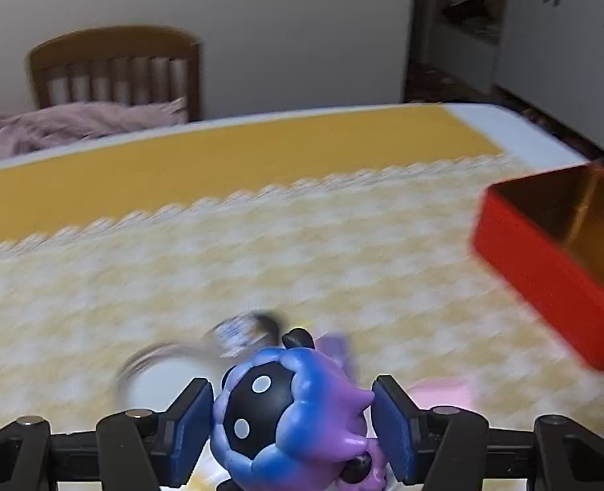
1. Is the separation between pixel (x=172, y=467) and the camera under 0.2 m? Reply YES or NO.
YES
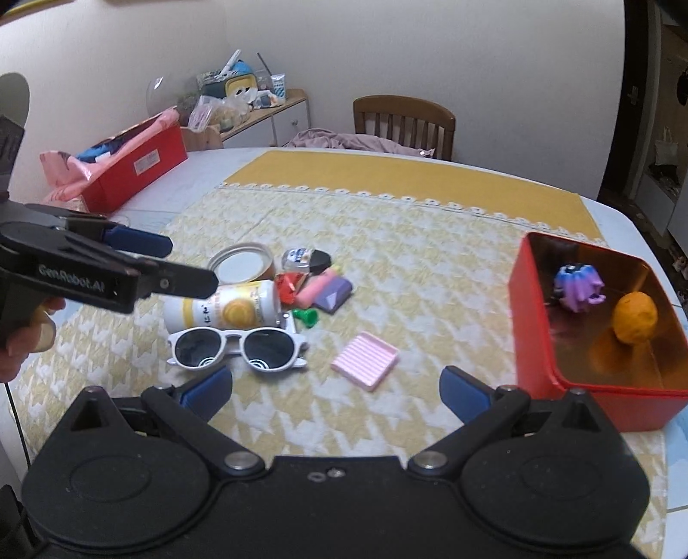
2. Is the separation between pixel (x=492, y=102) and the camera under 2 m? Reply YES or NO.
YES
